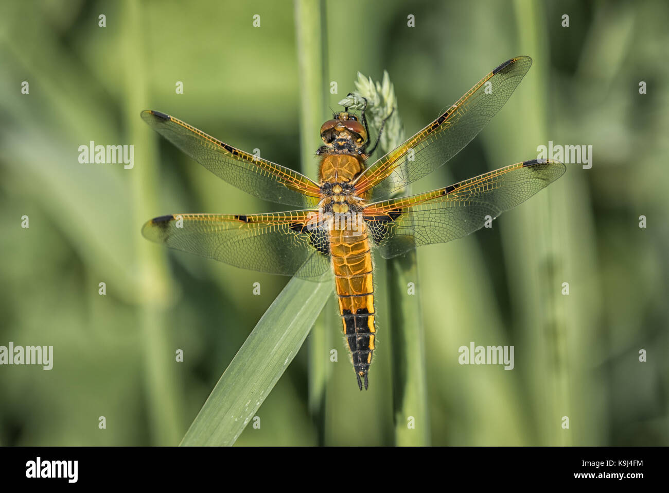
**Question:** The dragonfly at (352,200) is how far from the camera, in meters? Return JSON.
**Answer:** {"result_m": 0.085}

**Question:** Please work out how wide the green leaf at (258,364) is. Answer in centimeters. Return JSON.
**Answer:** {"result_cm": 0.8}

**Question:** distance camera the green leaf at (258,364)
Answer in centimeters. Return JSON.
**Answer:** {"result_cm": 7.4}

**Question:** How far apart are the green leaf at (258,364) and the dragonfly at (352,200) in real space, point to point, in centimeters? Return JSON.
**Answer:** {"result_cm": 3.3}

